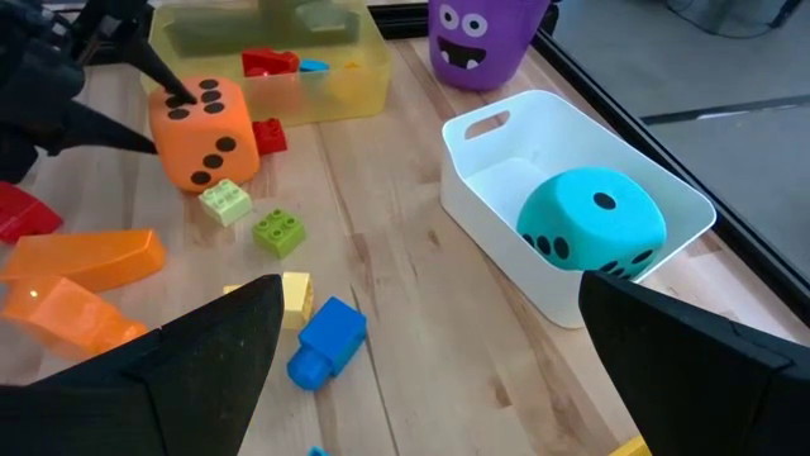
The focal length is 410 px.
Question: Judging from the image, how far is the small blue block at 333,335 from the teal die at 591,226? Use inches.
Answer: 7.6in.

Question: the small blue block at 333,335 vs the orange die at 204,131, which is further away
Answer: The orange die.

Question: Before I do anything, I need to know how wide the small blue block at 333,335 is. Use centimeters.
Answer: 3.9cm.

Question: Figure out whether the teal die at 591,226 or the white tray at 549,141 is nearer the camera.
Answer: The teal die.

